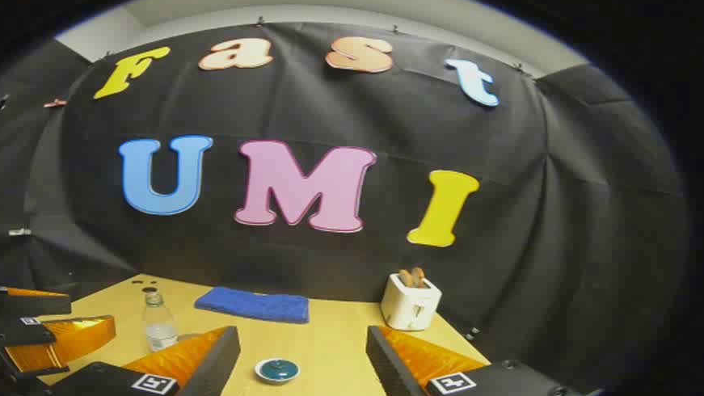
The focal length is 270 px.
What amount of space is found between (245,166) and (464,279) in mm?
825

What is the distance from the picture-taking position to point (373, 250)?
29.90 inches

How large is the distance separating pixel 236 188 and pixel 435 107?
2.215 ft

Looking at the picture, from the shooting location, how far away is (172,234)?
0.66m

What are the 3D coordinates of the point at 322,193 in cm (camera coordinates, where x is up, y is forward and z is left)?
(1.5, 72.5, 8.1)

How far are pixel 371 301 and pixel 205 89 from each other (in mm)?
929

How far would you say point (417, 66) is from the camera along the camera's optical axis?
2.471 ft

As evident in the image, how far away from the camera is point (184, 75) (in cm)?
61.8

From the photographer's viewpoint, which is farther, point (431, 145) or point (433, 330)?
point (431, 145)

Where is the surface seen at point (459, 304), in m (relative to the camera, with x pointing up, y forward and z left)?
(-0.414, 0.820, -0.413)

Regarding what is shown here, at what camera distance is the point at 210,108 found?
65.1 cm

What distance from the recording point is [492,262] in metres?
0.83

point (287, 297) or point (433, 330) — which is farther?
point (287, 297)

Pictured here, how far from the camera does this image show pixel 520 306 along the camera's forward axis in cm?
79.4

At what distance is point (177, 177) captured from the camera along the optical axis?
2.099 ft

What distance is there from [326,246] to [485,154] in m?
0.63
